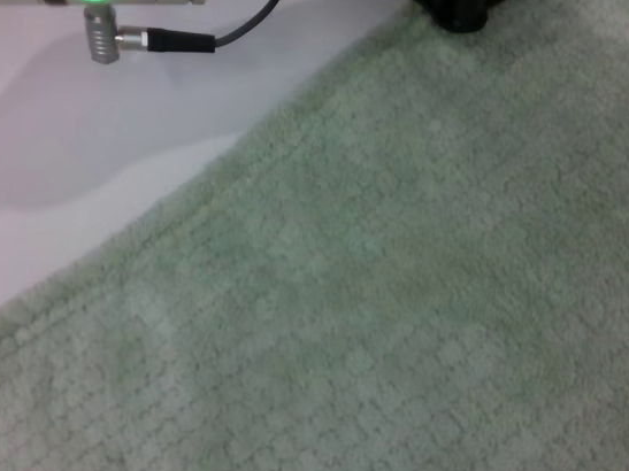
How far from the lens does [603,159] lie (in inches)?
8.89

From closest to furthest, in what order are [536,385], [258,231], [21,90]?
[536,385] → [258,231] → [21,90]

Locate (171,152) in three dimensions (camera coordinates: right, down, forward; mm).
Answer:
(-57, -34, 282)

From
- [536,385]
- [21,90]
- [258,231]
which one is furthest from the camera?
[21,90]

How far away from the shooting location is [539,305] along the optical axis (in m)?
0.213

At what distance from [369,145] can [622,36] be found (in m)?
0.094

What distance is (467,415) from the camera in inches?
8.15

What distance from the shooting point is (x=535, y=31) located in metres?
0.252

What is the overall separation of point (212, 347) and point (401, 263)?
71 millimetres

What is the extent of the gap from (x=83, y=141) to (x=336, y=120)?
0.112 meters

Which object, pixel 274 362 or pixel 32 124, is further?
pixel 32 124

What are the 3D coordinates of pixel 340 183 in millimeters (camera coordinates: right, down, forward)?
(10, -19, 251)

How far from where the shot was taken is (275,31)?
11.47 inches

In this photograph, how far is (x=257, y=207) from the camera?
0.258m

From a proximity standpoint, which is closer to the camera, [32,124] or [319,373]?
[319,373]

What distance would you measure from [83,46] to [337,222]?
0.523 ft

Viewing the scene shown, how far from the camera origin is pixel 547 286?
0.705 ft

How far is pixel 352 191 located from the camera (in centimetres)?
24.9

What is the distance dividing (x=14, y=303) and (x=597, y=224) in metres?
0.213

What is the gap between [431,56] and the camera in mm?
261

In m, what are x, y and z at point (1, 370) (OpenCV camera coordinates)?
(-0.116, 0.050, 0.262)

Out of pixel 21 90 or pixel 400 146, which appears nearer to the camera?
pixel 400 146

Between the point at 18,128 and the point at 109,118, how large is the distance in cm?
4.6
